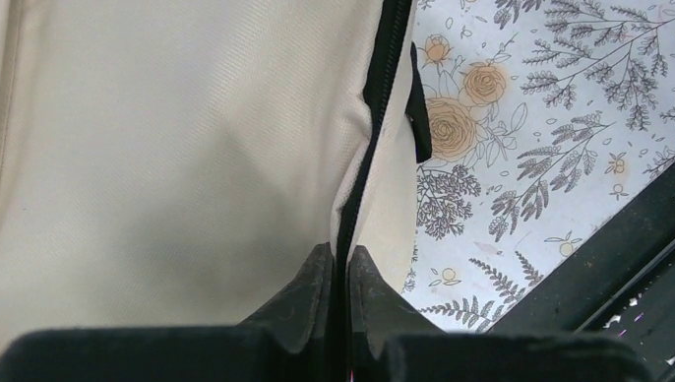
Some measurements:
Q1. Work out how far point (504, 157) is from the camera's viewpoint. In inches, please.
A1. Roughly 10.3 in

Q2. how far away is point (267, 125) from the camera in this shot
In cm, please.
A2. Roughly 15.3 cm

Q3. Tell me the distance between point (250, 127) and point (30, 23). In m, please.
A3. Roughly 0.106 m

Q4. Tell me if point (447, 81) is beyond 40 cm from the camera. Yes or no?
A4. No

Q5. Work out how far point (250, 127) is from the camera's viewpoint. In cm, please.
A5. Roughly 15.3 cm

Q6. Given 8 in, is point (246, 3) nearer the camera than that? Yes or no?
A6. Yes

